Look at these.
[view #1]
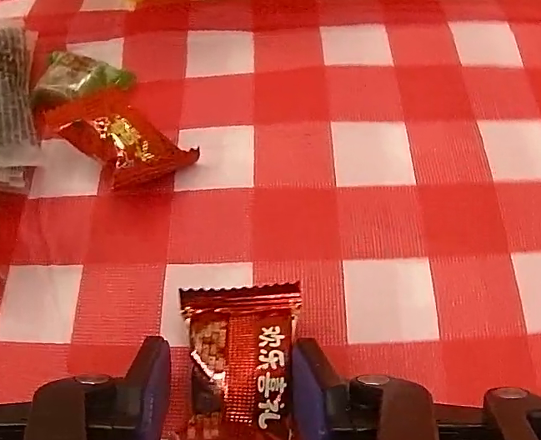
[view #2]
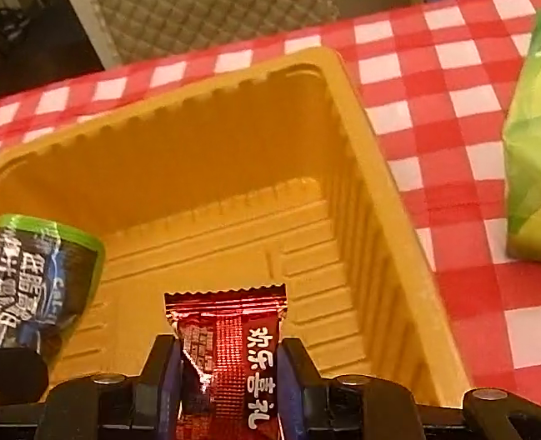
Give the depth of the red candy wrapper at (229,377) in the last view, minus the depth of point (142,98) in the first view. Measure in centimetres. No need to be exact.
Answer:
-10 cm
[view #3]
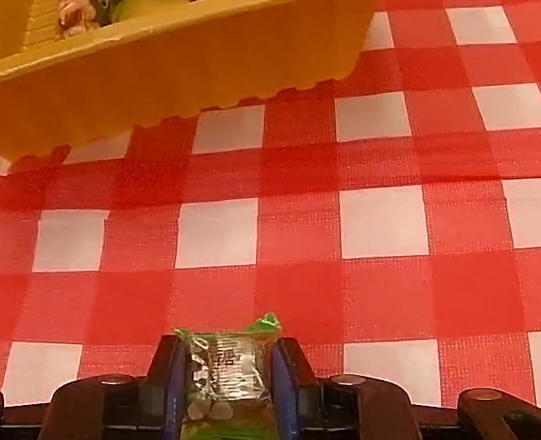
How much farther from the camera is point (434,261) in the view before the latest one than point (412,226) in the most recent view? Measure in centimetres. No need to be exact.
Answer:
9 cm
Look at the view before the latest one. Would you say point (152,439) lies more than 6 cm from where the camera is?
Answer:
yes
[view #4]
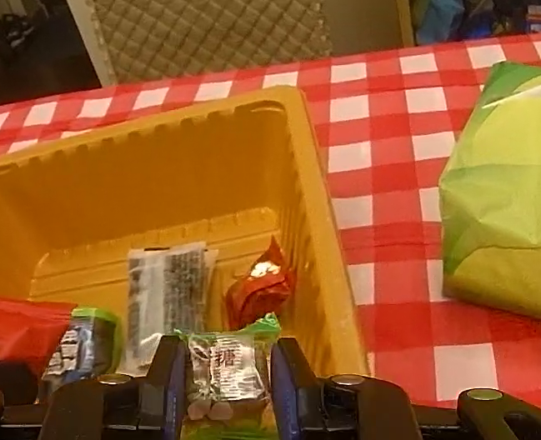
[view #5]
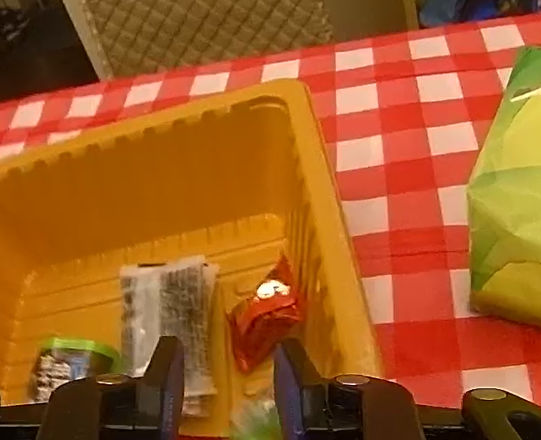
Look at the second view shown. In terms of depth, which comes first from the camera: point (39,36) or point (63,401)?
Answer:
point (63,401)
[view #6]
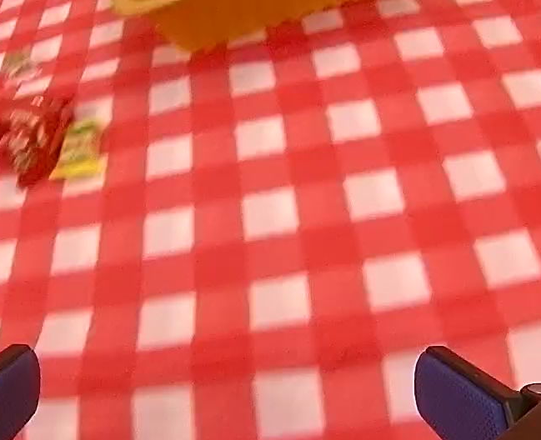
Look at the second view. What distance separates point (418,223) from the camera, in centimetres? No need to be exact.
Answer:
31 cm
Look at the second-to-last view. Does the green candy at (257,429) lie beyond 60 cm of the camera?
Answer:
no
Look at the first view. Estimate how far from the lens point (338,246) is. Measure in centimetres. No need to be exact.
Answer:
20 cm
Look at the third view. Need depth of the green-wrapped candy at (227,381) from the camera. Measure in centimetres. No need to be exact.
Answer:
13 cm
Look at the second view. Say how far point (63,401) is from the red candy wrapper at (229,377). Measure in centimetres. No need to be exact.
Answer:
6 cm
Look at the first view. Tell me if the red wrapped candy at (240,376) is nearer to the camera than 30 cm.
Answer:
yes
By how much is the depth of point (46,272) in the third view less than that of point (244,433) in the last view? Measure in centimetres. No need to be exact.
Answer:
4 cm
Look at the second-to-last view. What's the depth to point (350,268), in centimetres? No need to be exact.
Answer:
22 cm
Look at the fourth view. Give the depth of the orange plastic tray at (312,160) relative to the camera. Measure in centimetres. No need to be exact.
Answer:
30 cm
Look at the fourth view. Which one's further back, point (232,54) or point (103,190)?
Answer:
point (232,54)
